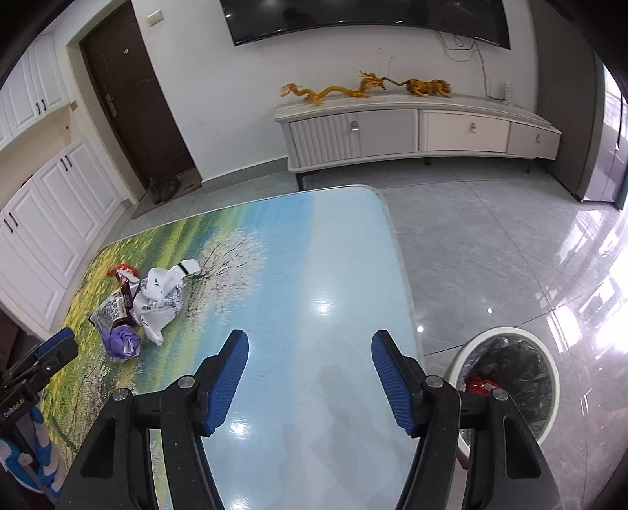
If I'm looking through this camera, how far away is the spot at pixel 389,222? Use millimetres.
245 mm
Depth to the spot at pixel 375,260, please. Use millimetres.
218 mm
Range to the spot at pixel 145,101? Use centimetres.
125.5 cm
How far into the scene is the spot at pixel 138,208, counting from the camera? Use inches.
65.6 in
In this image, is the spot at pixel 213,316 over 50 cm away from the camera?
no
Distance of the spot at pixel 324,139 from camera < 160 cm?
yes
